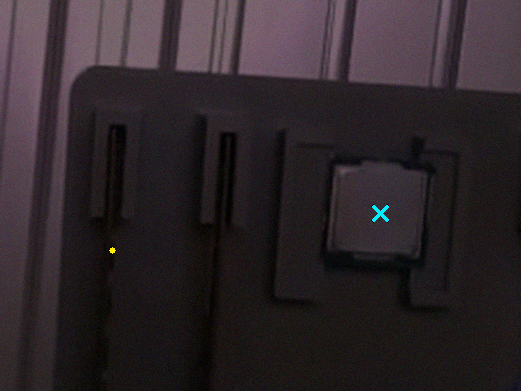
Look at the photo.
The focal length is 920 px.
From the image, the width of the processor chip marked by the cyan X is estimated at 3.3 cm.
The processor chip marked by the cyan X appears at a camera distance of 31.0 cm.
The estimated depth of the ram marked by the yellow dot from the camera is 31.7 cm.
